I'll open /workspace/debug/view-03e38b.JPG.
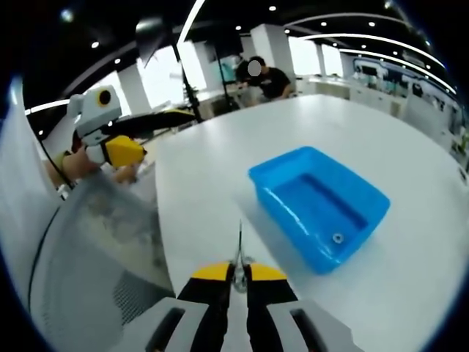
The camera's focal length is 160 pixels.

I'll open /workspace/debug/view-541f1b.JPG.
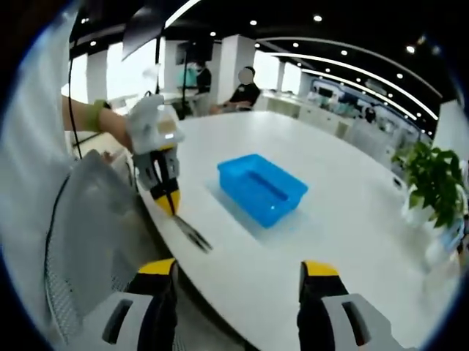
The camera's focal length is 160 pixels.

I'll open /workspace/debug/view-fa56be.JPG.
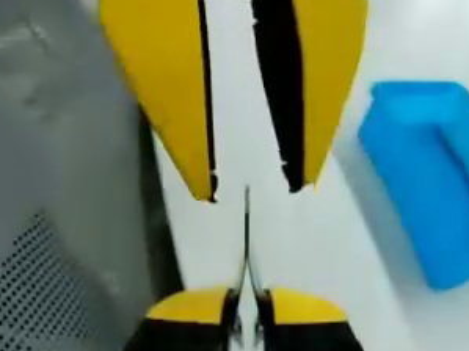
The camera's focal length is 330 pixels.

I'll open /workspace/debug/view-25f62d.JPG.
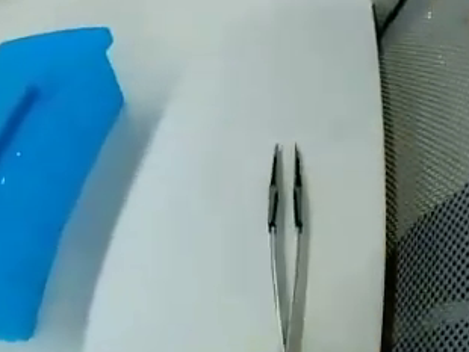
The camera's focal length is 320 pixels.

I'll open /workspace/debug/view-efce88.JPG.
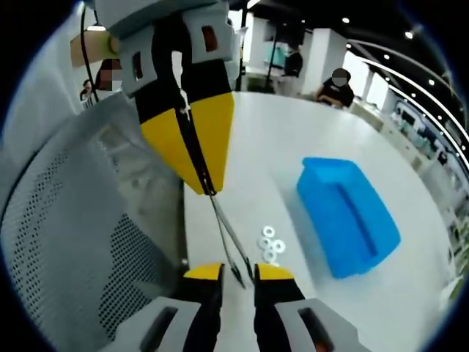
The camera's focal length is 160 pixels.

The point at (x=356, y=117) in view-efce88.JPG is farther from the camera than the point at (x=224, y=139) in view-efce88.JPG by 70.2 centimetres.
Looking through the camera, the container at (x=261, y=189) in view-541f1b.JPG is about 36.6 centimetres away.
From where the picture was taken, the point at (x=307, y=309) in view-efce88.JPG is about 4.6 centimetres away.
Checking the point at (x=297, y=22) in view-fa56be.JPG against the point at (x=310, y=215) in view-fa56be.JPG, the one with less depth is the point at (x=297, y=22) in view-fa56be.JPG.
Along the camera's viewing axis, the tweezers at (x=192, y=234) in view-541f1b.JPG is 25.5 centimetres out.
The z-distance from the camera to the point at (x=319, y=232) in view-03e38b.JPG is 17.4 centimetres.
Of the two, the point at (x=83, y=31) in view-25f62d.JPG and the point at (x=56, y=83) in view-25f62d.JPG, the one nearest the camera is the point at (x=83, y=31) in view-25f62d.JPG.
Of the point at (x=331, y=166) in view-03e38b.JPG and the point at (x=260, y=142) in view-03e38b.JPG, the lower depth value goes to the point at (x=331, y=166) in view-03e38b.JPG.
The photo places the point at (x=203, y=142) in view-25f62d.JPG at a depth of 17.6 centimetres.
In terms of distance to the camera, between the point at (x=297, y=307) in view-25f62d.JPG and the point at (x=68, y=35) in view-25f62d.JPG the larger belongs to the point at (x=68, y=35) in view-25f62d.JPG.
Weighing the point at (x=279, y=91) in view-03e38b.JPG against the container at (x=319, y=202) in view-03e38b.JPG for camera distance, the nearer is the container at (x=319, y=202) in view-03e38b.JPG.
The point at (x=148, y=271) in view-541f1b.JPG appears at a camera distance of 11.1 centimetres.
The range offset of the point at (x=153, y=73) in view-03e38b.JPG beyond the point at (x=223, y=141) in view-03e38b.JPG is 226.4 centimetres.
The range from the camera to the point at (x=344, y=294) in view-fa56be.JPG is 20.0 centimetres.
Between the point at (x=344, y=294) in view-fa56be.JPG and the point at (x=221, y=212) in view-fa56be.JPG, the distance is 9.8 centimetres.
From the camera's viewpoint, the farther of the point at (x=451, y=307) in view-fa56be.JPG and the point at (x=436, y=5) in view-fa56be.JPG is the point at (x=436, y=5) in view-fa56be.JPG.
